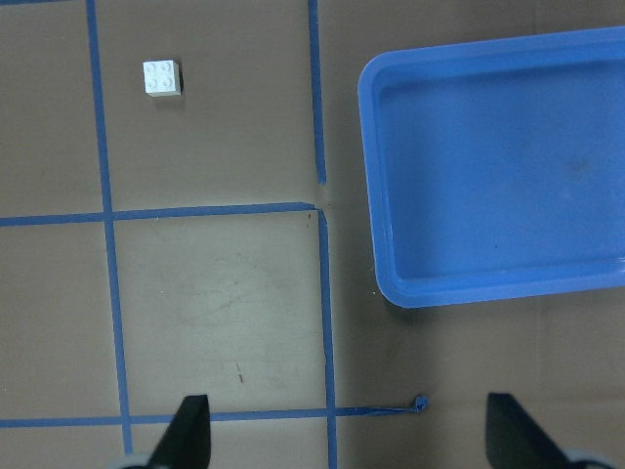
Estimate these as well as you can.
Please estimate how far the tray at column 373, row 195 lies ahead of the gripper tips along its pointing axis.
31.9 cm
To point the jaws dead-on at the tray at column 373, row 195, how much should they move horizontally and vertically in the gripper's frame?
Right by 4.8 cm and up by 6.6 cm
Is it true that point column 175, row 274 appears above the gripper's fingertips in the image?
Yes
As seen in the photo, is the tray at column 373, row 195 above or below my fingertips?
Above
